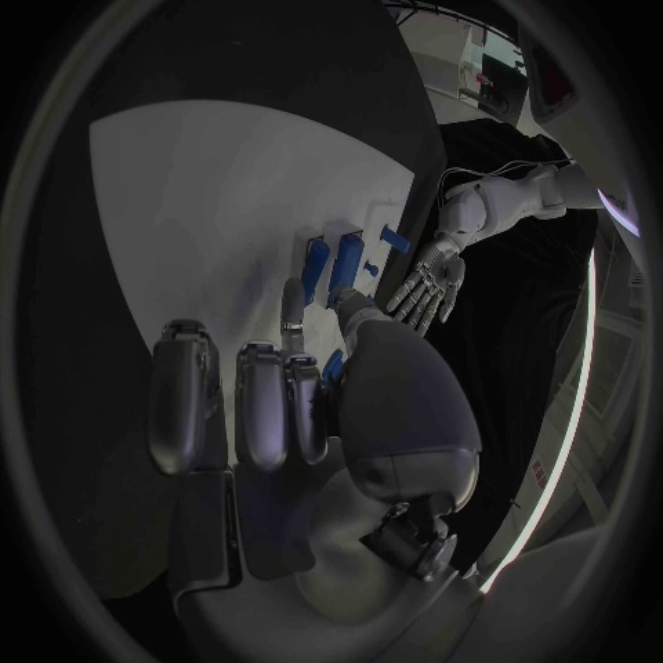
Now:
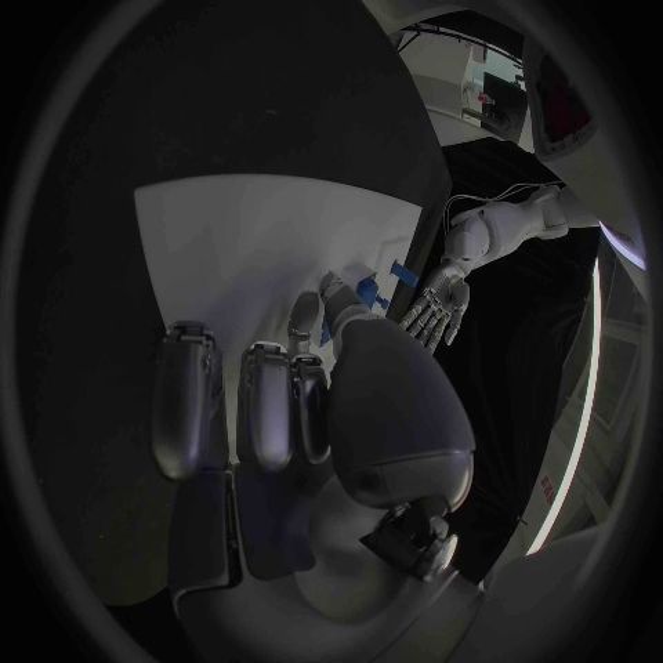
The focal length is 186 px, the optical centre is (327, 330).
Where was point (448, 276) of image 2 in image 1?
[442, 251]
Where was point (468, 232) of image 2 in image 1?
[464, 204]
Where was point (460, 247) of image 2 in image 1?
[455, 220]
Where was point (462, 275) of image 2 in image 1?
[456, 250]
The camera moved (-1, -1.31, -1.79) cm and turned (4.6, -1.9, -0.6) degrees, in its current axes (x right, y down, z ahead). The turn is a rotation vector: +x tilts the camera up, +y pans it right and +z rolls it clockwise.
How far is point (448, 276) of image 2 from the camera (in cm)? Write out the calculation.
In image 1: (442, 251)
Lens distortion: too large to triangulate
Estimated depth ~ 36.8 cm
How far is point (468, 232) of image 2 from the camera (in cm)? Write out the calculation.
In image 1: (464, 204)
Lens distortion: too large to triangulate
Estimated depth ~ 32.1 cm
